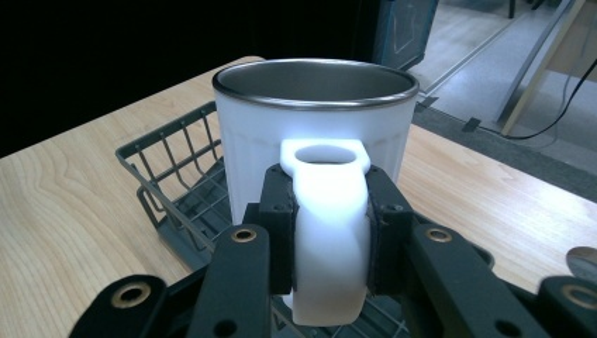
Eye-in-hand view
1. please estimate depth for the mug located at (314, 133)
4.1 inches
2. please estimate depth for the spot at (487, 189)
12.5 inches
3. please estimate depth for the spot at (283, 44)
55.7 inches
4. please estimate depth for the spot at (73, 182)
13.4 inches
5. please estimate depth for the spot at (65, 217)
12.0 inches
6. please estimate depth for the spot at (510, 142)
53.5 inches
